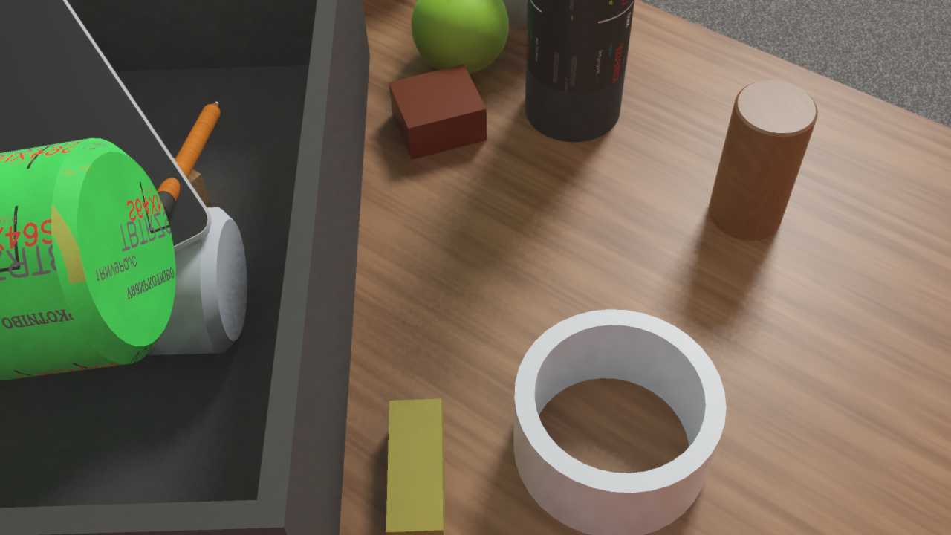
[request] how about the block at (415, 468), is it farther than 300 millimeters from the camera
(a) No (b) Yes
[reply] b
[request] Calculate the distance from the cylinder at (761, 158) to the pen at (189, 154).
(a) 287 millimeters (b) 591 millimeters (c) 139 millimeters (d) 68 millimeters
[reply] a
[request] Depth comparison between pixel (241, 192) and pixel (203, 343): which is farther?
(a) pixel (203, 343) (b) pixel (241, 192)
[reply] b
[request] What distance is pixel (460, 0) from the camera at?
(a) 604 millimeters (b) 1257 millimeters
[reply] a
